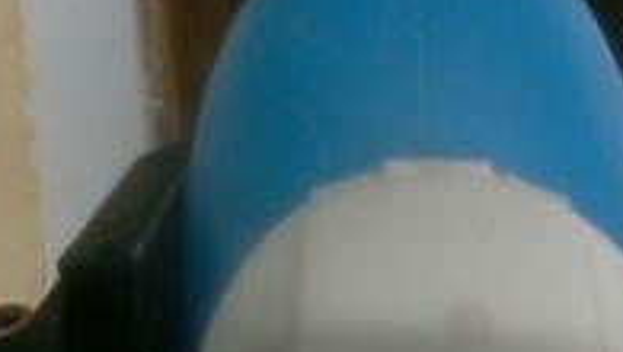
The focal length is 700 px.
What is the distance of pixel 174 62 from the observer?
0.475ft

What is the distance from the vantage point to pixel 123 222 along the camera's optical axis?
8.1 centimetres

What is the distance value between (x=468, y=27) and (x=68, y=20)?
28.6 cm

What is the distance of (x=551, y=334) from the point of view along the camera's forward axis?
5.5 centimetres

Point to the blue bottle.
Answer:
[420,84]

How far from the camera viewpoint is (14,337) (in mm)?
70

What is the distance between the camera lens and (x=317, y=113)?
0.07 m

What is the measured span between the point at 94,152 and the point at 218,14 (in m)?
0.17

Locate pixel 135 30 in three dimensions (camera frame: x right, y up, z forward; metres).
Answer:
(-0.080, 0.067, 0.318)

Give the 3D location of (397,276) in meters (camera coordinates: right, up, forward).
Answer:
(0.007, -0.008, 0.058)

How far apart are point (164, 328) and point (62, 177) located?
270 mm

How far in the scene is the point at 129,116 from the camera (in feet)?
1.05

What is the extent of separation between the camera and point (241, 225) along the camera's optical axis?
0.08 m

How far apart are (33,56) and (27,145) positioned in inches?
1.74

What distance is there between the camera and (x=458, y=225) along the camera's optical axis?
6.2cm
